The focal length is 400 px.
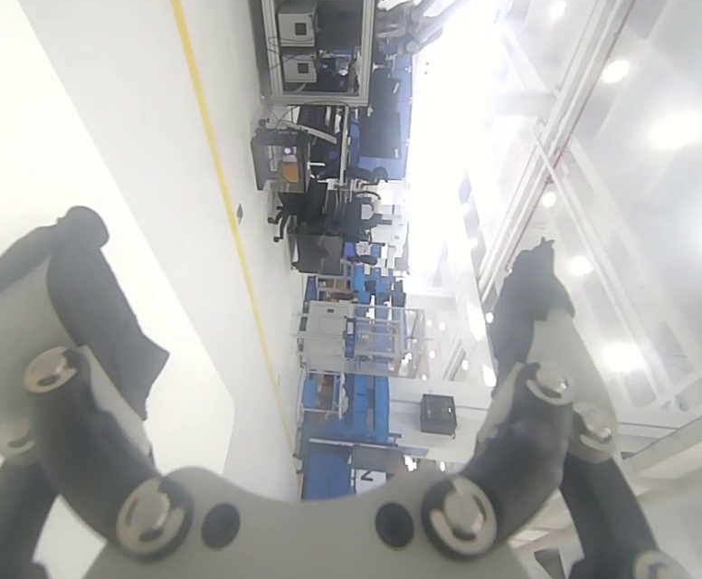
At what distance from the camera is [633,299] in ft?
16.418

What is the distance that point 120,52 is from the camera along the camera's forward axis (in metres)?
1.308

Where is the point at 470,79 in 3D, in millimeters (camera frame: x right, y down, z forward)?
(1812, -3249, 5960)

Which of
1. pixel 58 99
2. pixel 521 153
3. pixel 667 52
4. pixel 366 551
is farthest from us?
pixel 521 153

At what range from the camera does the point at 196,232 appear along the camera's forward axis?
2.173 meters

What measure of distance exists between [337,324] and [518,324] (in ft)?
19.531

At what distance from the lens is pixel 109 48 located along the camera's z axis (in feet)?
4.080

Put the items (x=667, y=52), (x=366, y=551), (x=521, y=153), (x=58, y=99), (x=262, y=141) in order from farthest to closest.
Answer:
(x=521, y=153) > (x=667, y=52) > (x=262, y=141) > (x=58, y=99) > (x=366, y=551)

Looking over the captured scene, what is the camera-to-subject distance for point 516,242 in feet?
21.922

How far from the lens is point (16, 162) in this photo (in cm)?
30.6

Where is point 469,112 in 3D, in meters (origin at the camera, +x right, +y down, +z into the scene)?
(1.811, -2.764, 6.074)

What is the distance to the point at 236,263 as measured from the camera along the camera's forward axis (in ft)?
9.657

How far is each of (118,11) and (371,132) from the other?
8.712 ft

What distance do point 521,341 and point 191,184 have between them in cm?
219.0

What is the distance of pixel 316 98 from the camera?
3085 mm

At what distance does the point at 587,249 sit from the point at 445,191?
2199 mm

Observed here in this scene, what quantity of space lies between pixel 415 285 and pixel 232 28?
5.542 meters

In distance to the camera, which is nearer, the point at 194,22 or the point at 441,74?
the point at 194,22

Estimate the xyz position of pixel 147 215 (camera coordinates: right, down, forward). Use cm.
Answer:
(-88.7, -32.8, 165.6)

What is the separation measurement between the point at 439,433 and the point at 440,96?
4.851m

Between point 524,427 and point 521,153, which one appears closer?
point 524,427

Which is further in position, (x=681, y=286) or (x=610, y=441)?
(x=681, y=286)

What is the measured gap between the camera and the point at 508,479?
0.078 meters
